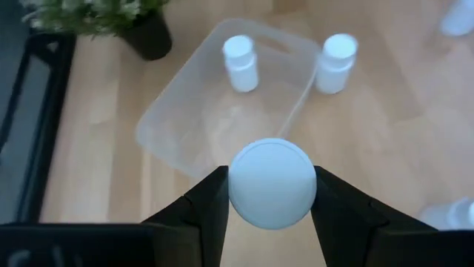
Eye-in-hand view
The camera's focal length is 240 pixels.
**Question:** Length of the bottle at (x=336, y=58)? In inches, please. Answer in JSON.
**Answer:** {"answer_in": 3.0}

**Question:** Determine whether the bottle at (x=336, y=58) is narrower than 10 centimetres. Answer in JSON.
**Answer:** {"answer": true}

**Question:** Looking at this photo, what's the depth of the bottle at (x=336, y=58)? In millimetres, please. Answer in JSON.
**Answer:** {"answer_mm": 274}

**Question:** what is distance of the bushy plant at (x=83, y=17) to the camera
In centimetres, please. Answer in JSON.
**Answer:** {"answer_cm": 27.3}

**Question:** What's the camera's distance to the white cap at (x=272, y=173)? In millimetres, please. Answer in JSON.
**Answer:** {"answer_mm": 93}

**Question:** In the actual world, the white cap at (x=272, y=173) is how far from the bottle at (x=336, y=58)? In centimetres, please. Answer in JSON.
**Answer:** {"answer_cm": 23.0}

